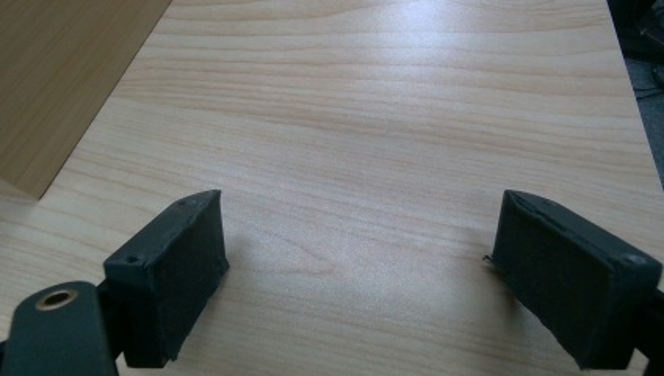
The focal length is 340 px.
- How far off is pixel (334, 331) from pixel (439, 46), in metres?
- 0.123m
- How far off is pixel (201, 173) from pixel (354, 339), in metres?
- 0.073m
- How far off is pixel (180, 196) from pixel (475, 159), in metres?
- 0.102m
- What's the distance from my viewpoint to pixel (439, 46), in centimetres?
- 14.7cm
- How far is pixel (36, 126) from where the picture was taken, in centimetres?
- 10.8cm
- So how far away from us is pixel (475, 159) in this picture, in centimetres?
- 12.0cm
